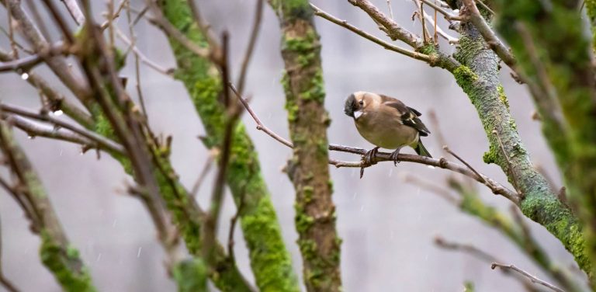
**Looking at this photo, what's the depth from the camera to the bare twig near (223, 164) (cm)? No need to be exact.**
Approximately 112 centimeters.

